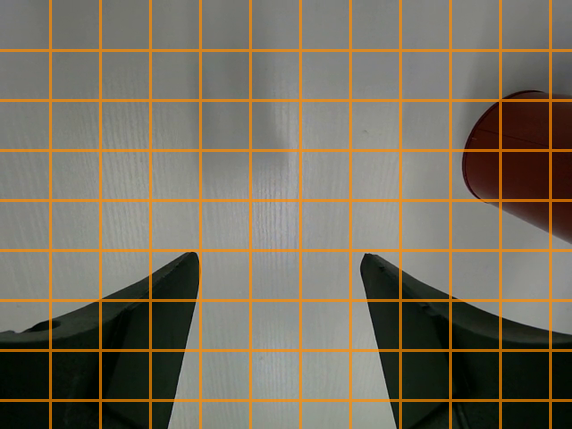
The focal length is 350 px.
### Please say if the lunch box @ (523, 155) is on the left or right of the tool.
Right.

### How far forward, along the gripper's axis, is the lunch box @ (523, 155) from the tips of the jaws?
81 mm.

